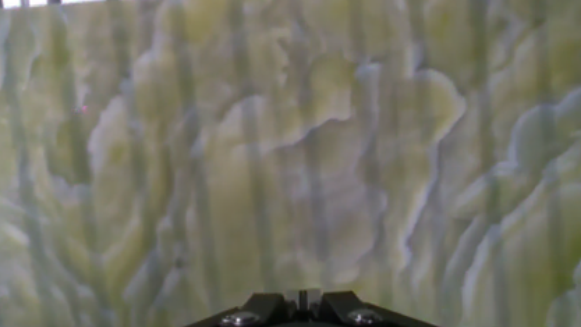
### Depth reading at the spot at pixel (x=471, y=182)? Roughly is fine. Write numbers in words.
seventeen inches

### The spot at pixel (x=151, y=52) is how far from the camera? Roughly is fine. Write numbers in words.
seventeen inches

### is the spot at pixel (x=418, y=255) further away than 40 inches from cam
no

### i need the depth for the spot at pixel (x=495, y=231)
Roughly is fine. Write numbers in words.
seventeen inches

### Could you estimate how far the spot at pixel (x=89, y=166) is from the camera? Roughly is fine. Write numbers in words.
seventeen inches

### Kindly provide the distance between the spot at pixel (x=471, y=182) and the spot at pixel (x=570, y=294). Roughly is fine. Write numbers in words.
four inches

